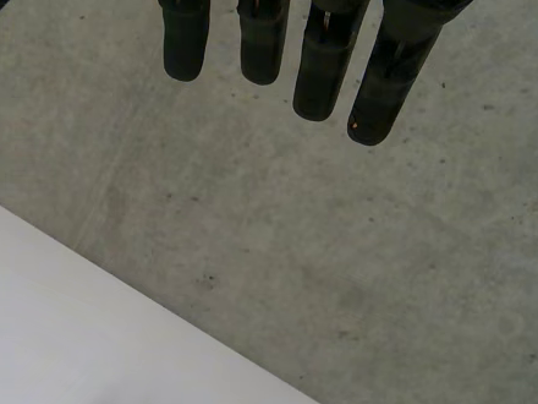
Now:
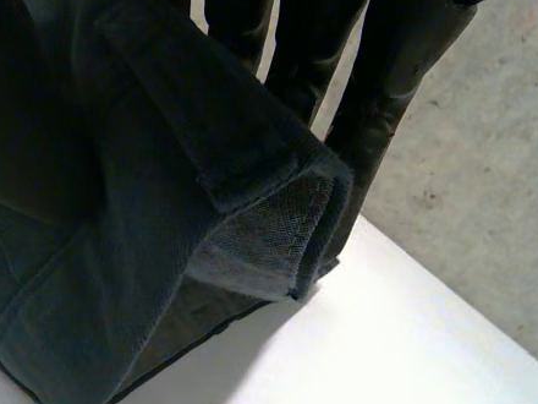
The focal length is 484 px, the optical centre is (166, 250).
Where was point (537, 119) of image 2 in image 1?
[271, 206]
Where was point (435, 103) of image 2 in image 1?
[195, 199]
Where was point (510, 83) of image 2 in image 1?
[246, 179]
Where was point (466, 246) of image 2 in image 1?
[246, 317]
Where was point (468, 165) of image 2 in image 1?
[232, 248]
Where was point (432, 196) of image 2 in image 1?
[210, 278]
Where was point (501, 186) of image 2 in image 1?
[260, 263]
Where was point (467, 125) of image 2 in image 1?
[223, 215]
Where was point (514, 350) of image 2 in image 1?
[298, 401]
